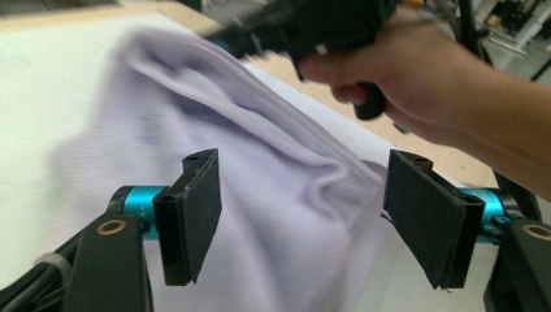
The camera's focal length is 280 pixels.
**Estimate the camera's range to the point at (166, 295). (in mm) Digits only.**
144

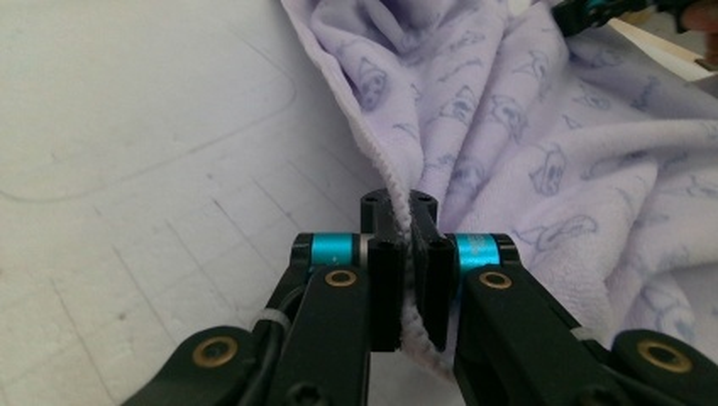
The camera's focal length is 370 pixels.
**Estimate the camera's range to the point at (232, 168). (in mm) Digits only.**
167

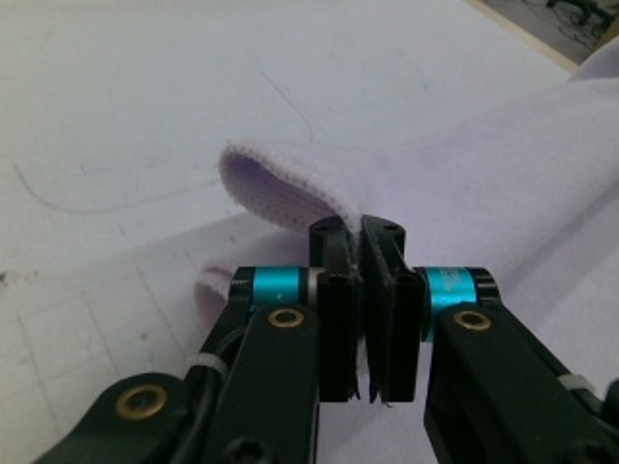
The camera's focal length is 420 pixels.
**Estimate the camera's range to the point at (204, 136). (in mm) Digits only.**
215

